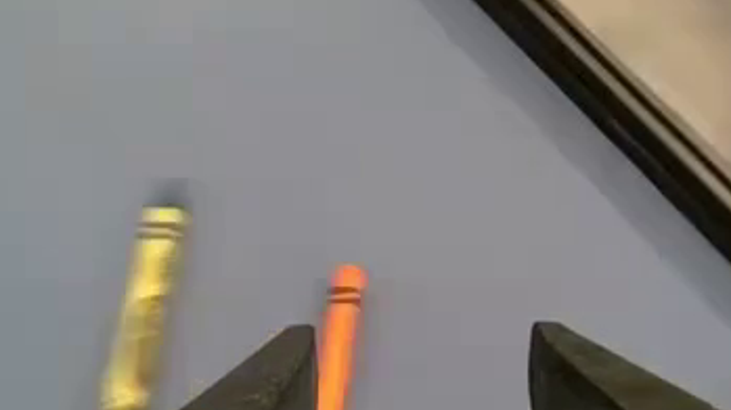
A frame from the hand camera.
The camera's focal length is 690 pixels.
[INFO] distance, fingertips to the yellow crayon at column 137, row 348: 121 millimeters
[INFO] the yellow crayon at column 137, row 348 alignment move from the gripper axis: left by 77 millimeters, then down by 42 millimeters
